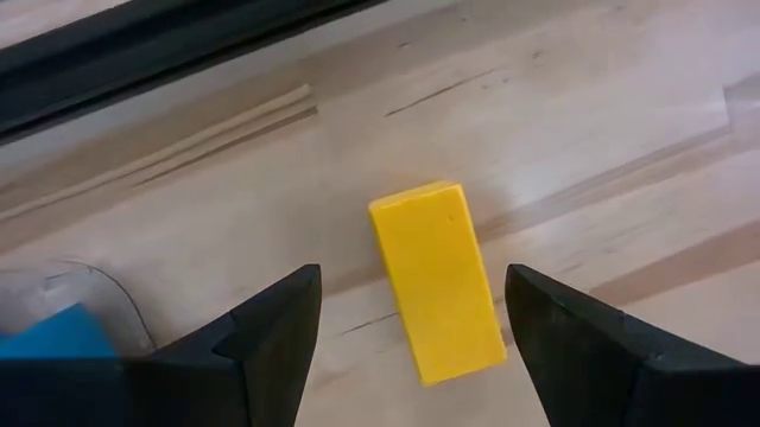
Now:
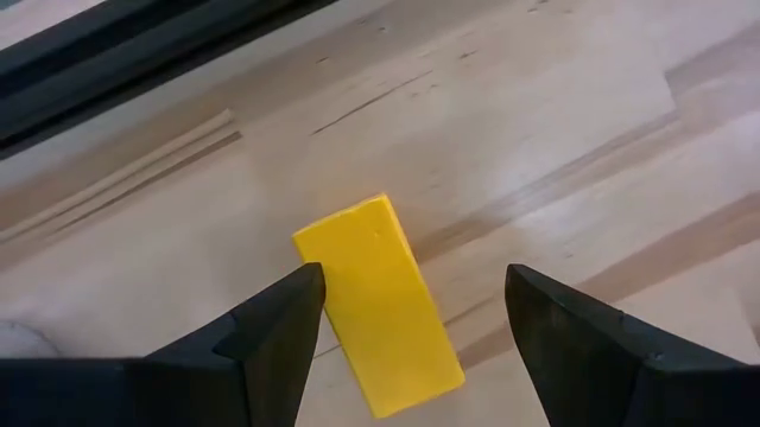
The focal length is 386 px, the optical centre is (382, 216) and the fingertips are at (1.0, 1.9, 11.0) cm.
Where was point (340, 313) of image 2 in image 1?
[402, 285]
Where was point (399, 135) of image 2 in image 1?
[467, 125]
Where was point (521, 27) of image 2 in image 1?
[596, 31]
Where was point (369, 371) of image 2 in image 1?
[422, 341]
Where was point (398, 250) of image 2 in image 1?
[466, 237]
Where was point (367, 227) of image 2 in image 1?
[441, 212]
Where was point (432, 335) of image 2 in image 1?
[482, 314]
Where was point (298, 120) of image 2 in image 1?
[373, 101]
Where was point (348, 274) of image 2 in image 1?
[416, 252]
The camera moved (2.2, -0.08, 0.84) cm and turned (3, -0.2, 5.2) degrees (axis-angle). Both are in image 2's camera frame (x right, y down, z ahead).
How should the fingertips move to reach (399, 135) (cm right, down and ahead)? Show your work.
Same point in image 1: (467, 125)
Lens distortion: small
Corrected for the turn = (467, 125) rotated by (-3, 0.2, -5.2) degrees = (460, 139)
Disparity in x = 460 - 399 = 61 px
Pixels from centre = 460 - 382 = 78 px
Depth = (focal length * move right - pixels from centre * move ahead) / disparity = (386 * 2.2 - 78 * 0.84) / 61 = (849.2 - 65.52) / 61 = 783.68 / 61 = 12.8 cm
Right of the camera = (x - centre x) * depth / focal length = (399 - 382) * 12.8 / 386 = 0.6 cm
Down from the camera = (y - centre y) * depth / focal length = (135 - 216) * 12.8 / 386 = -2.7 cm
Offset = (right, down, depth) - fingertips = (0.6, -2.7, 12.8) - (1.0, 1.9, 11.0) = (-0.4, -4.6, 1.8) cm
Between the fingers? no
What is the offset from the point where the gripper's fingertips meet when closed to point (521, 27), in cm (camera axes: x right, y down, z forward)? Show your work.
Same point in image 1: (596, 31)
Lens distortion: small
Corrected for the turn = (596, 31) rotated by (-3, 0.2, -5.2) degrees = (576, 37)
Disparity in x = 576 - 521 = 55 px
Pixels from centre = 576 - 382 = 194 px
Depth = (focal length * move right - pixels from centre * move ahead) / disparity = (386 * 2.2 - 194 * 0.84) / 55 = (849.2 - 162.96) / 55 = 686.24 / 55 = 12.5 cm
Right of the camera = (x - centre x) * depth / focal length = (521 - 382) * 12.5 / 386 = 4.5 cm
Down from the camera = (y - centre y) * depth / focal length = (27 - 216) * 12.5 / 386 = -6.1 cm
Offset = (right, down, depth) - fingertips = (4.5, -6.1, 12.5) - (1.0, 1.9, 11.0) = (3.5, -8.0, 1.5) cm
Between the fingers? no
